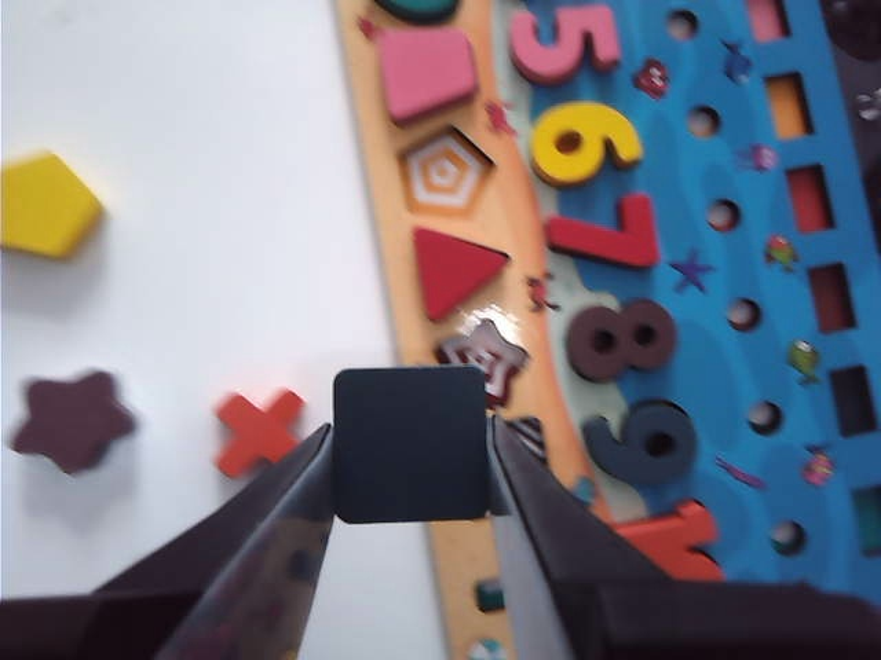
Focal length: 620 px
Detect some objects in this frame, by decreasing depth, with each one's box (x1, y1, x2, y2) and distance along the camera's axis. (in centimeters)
wooden puzzle board: [337, 0, 866, 657]; 23.2 cm
pink trapezoid block: [377, 28, 478, 125]; 22.7 cm
red number seven: [509, 4, 621, 85]; 22.6 cm
brown number eight: [566, 298, 677, 382]; 22.5 cm
red triangle block: [413, 227, 509, 322]; 22.4 cm
red number seven: [546, 194, 659, 268]; 22.3 cm
red cross block: [216, 389, 304, 477]; 21.1 cm
yellow pentagon block: [0, 153, 102, 258]; 19.8 cm
brown star block: [11, 371, 135, 474]; 19.5 cm

